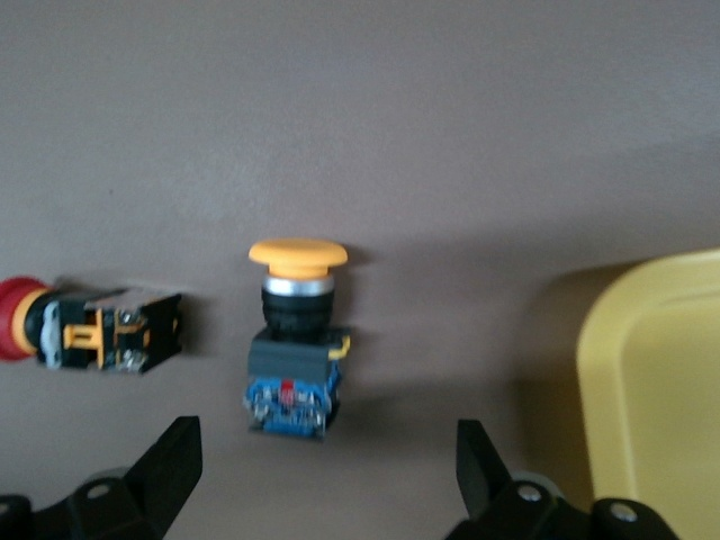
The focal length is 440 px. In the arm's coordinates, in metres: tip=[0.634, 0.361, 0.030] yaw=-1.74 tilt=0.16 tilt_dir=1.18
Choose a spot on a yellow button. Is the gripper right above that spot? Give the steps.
Yellow button: pixel (296, 338)
Going straight down, the gripper lands at: (350, 395)
Offset right in the picture ≈ -0.018 m
Offset up in the picture ≈ 0.032 m
Picture right, in the arm's axes = (cos(yaw), sin(yaw)) = (cos(-1.74), sin(-1.74)) = (-0.168, -0.986)
Picture up, in the arm's axes = (-sin(yaw), cos(yaw)) = (0.986, -0.168)
Move = offset right × picture right + offset up × picture up = -0.018 × (-0.168, -0.986) + 0.032 × (0.986, -0.168) = (0.035, 0.012) m
Goal = tip + move = (0.634, 0.361) + (0.035, 0.012) = (0.669, 0.373) m
Distance to move = √(0.035² + 0.012²) = 0.037 m
Lined up (within 0.02 m)? 0.037 ≥ 0.02, so no
